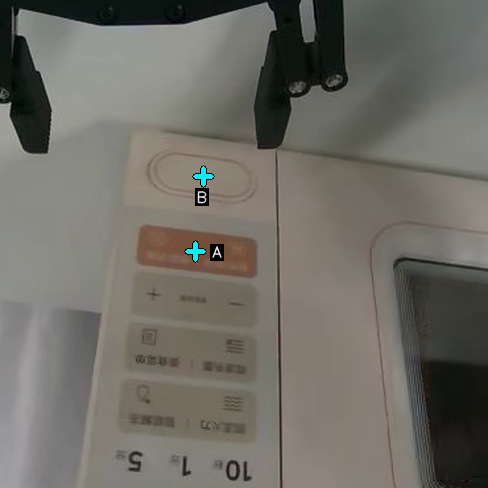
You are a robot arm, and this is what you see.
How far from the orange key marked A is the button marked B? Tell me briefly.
That's roughly 5 centimetres.
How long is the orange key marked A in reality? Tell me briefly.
6 centimetres.
